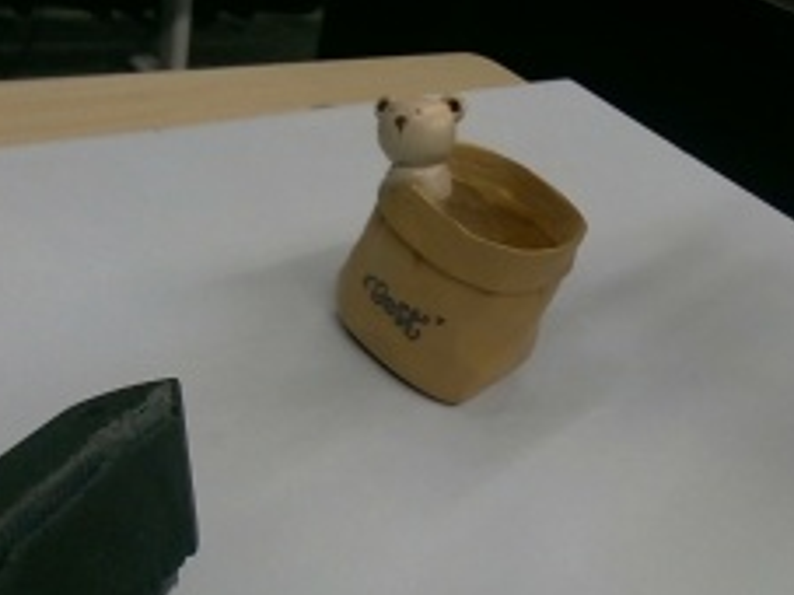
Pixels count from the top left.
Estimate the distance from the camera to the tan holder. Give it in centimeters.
26.4 cm

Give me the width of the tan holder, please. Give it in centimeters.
7.2 cm

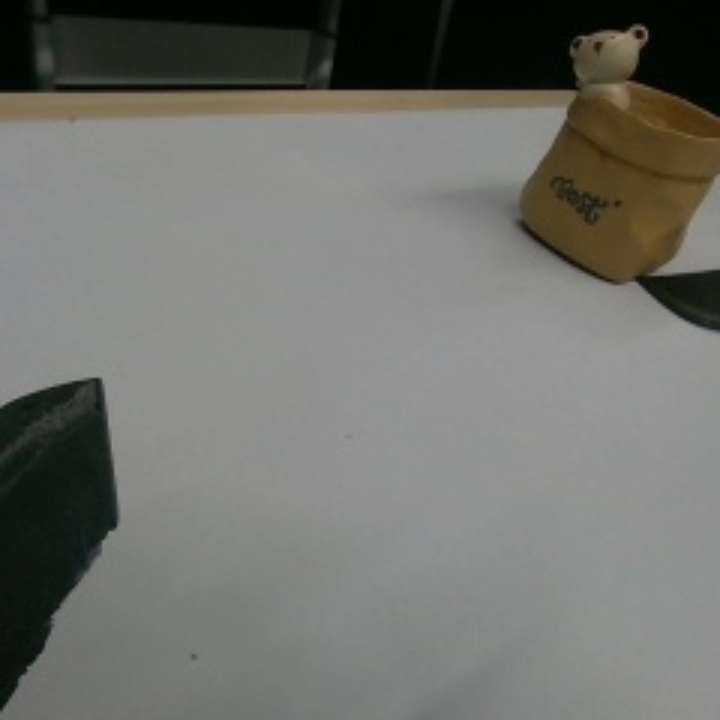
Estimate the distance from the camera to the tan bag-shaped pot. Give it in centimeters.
30.0 cm

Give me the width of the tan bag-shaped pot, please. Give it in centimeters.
7.4 cm

